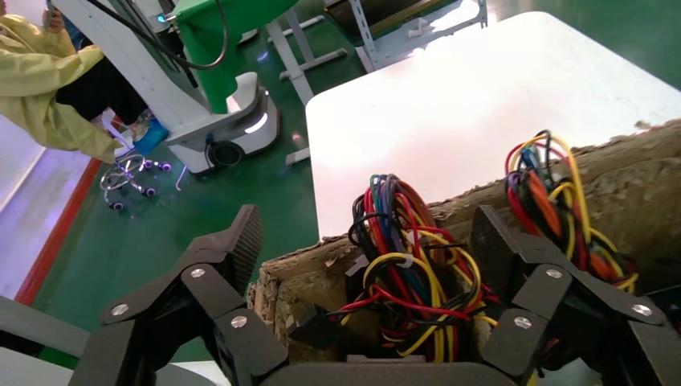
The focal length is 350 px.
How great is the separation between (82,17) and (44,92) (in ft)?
1.489

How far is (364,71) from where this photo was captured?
7.273 ft

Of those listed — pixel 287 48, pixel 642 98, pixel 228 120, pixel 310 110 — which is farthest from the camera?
pixel 228 120

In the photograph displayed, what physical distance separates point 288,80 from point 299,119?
606mm

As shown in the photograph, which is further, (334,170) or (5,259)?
(5,259)

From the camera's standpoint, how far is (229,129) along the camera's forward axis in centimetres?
193.0

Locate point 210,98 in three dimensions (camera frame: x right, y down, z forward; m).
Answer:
(-0.530, -0.392, 1.391)

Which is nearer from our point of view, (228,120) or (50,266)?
(228,120)

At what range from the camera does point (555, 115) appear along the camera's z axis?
21.85 inches

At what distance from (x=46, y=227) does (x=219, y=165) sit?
4.812 ft

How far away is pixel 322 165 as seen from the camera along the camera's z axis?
2.342 feet

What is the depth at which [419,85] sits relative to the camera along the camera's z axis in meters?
0.754

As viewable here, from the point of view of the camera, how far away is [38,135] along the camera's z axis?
174.3 centimetres

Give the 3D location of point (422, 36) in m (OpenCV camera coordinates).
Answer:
(0.338, -0.678, 1.477)

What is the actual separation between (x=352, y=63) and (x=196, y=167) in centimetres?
122.4

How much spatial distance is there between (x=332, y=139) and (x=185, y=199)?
5.557 ft

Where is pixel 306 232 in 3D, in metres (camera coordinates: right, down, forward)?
(-0.160, 0.153, 1.530)

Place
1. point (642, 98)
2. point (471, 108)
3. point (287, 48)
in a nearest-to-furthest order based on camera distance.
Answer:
point (642, 98) < point (471, 108) < point (287, 48)

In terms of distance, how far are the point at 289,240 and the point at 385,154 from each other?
3.207 ft

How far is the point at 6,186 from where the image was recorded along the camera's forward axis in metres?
2.375

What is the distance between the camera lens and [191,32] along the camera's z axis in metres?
1.230

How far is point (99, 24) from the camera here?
57.13 inches

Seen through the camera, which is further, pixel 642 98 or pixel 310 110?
pixel 310 110
